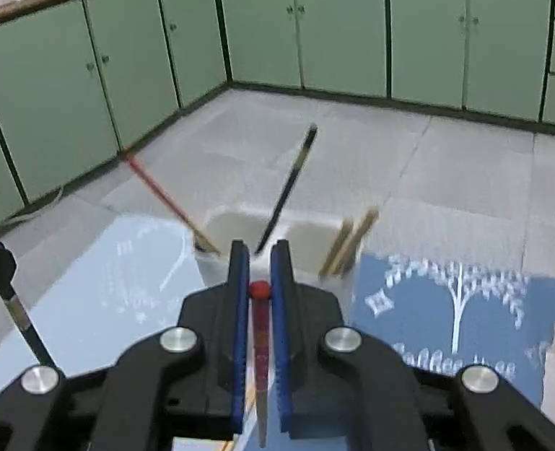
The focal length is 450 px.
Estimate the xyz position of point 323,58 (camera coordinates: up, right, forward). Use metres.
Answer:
(0.808, 0.231, 2.038)

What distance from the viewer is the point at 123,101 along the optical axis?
1.759m

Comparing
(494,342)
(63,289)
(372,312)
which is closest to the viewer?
(494,342)

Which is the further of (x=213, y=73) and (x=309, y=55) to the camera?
(x=213, y=73)

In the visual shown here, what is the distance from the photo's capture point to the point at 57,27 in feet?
4.488

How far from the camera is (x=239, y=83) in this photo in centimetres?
239.3

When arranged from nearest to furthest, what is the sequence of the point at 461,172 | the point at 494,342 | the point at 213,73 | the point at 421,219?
1. the point at 494,342
2. the point at 421,219
3. the point at 461,172
4. the point at 213,73

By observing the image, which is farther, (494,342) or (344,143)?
(344,143)

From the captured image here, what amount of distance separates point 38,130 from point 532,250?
5.726 ft

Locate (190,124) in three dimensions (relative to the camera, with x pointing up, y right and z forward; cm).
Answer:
(49.3, -43.1, 211.1)

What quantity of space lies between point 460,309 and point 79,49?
1.597 m

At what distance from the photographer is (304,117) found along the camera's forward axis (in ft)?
6.681

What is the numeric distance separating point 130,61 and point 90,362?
62.85 inches

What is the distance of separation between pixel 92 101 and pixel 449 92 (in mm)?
1546

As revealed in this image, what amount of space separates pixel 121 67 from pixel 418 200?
1.296 meters

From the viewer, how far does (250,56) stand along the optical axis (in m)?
2.251

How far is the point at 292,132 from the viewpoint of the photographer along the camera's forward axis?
1926mm

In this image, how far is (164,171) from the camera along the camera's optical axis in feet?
5.774

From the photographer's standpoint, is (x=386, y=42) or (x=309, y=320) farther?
(x=386, y=42)

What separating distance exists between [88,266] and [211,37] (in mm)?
1917

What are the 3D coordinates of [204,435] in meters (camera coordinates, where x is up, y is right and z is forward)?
(-0.039, -0.013, 0.074)

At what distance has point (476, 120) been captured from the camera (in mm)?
1830

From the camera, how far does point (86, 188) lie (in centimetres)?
170.3
